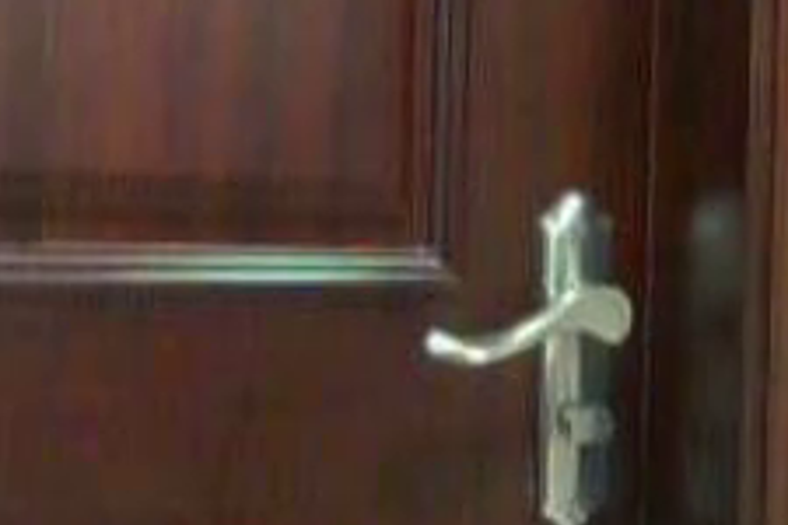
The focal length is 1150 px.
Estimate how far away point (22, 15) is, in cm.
58.6
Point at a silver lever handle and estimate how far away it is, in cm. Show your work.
Position in the image: (597, 313)
Edge pixels: (425, 345), (632, 310)
Span in pixels = sqrt((632 - 425)^2 + (345 - 310)^2) = 210 px
Actual span: about 11.2 cm
Distance = focal length * actual span / span in pixels = 1150 * 11.2 / 210 = 61.3 cm
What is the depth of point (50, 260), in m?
0.59
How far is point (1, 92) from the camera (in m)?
0.58
